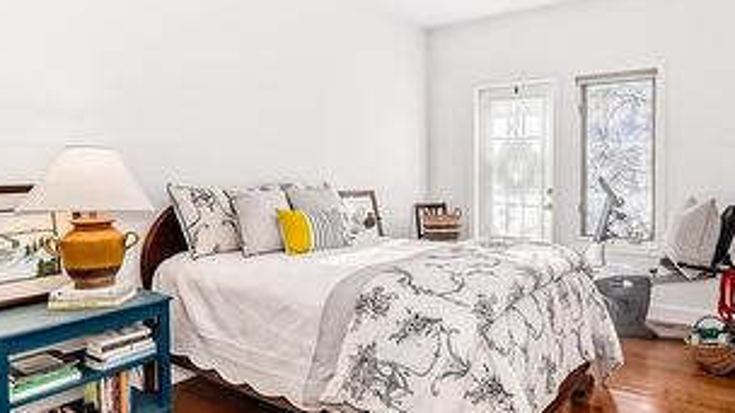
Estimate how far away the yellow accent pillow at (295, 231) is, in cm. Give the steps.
Endpoints: (293, 208), (293, 254)
Actual span ≈ 25.4 cm
Span in pixels = 254 - 208 = 46 px
Focal length ≈ 530 px
Distance from the camera = focal length × actual span / span in pixels = 530 × 25.4 / 46 = 292.7 cm
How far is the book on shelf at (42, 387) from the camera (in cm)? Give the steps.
Endpoints: (9, 390), (81, 376)
Actual span ≈ 28.0 cm
Span in pixels = √((81 - 9)² + (390 - 376)²) = 73 px
Distance from the camera = focal length × actual span / span in pixels = 530 × 28.0 / 73 = 203.3 cm
